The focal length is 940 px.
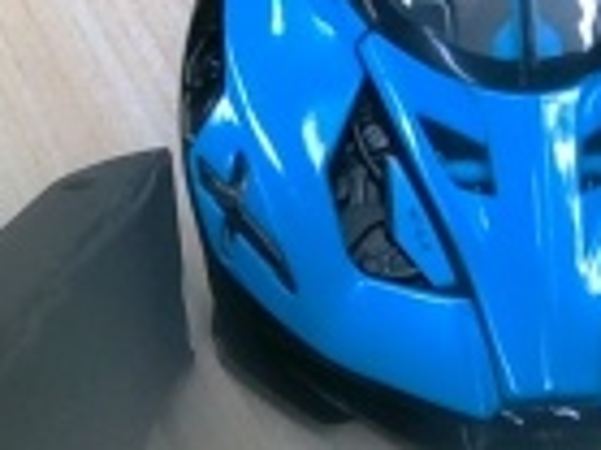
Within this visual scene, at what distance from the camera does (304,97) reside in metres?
0.08

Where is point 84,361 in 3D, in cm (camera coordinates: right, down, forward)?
(-1.6, 1.0, 7.5)

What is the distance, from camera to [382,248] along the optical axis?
7.8 cm

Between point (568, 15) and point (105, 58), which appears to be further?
point (105, 58)

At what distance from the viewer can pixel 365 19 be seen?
0.08m

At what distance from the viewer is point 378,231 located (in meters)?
0.08

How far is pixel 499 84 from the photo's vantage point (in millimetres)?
77

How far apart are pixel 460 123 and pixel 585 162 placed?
11 mm

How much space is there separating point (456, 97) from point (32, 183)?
2.37 inches

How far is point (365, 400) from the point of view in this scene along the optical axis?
0.08 metres

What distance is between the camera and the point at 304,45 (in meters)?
0.08

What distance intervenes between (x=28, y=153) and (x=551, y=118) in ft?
0.23

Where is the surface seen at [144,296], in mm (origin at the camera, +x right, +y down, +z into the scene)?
(-13, 6, 84)

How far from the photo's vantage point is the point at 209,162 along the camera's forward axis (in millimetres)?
82

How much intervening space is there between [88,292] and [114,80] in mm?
53

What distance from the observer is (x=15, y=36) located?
0.13 m

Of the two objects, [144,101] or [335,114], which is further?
[144,101]

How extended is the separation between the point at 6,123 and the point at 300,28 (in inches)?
2.09

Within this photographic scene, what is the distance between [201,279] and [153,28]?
37mm

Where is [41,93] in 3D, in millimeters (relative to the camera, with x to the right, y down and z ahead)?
(-32, -17, 123)
